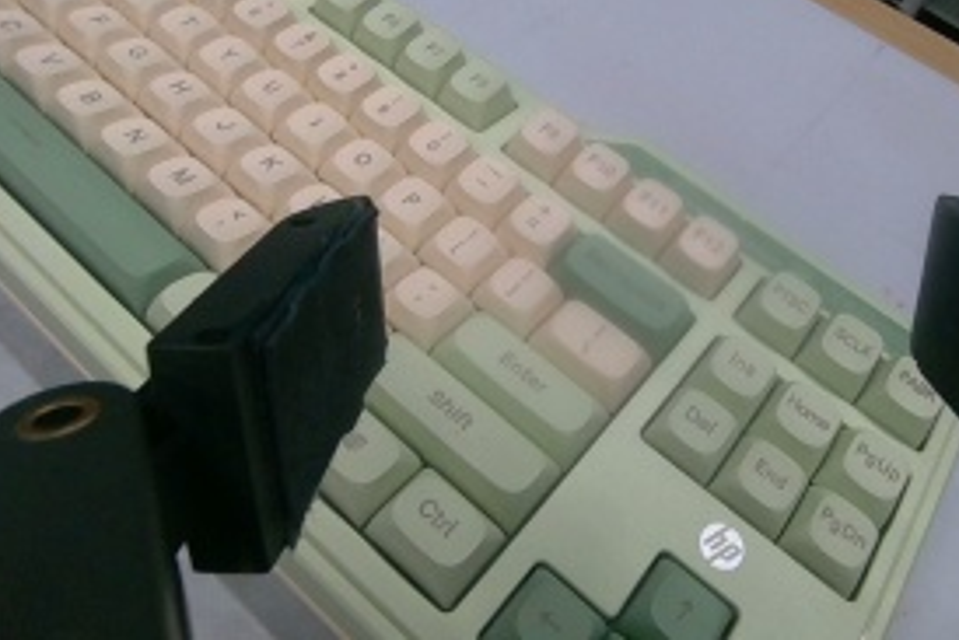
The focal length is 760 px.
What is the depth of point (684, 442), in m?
0.17
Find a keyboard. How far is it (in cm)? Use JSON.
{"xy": [645, 459], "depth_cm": 17.5}
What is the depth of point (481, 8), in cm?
33.2
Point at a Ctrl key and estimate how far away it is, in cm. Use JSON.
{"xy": [428, 529], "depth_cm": 14.8}
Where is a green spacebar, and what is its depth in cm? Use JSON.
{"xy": [103, 229], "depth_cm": 17.5}
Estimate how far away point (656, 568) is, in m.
0.16
